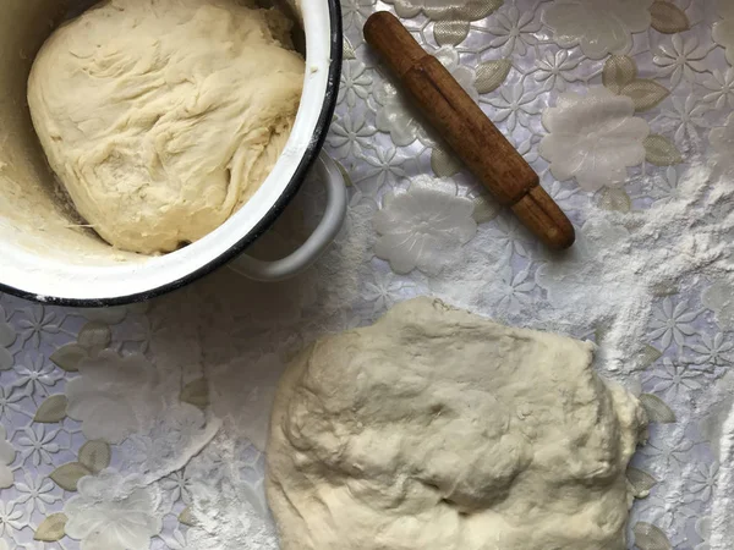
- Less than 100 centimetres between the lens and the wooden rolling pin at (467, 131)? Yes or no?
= Yes
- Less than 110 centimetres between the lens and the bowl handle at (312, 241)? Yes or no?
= Yes
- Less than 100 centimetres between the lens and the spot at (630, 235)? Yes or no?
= Yes
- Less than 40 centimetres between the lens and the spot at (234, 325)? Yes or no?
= No
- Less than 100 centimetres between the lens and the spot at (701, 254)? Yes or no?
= Yes
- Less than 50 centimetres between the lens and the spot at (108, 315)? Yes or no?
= No
